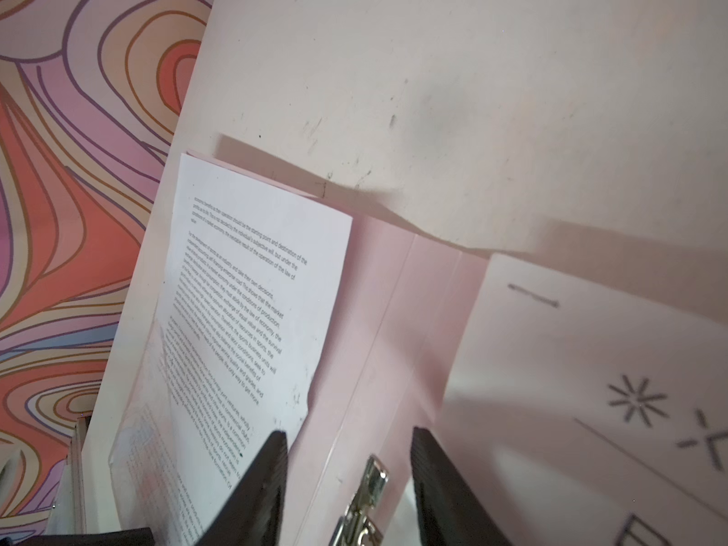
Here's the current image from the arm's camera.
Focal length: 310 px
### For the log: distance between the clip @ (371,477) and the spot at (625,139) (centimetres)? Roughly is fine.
Looks like 14 centimetres.

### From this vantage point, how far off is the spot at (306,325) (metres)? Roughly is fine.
It's roughly 0.16 metres from the lens.

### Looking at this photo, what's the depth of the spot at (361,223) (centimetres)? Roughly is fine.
Around 15 centimetres.

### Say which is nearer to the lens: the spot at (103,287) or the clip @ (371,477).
The clip @ (371,477) is closer.

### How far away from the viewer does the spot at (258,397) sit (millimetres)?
It's roughly 177 millimetres from the lens.

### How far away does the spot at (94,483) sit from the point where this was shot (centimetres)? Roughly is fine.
38 centimetres, roughly.

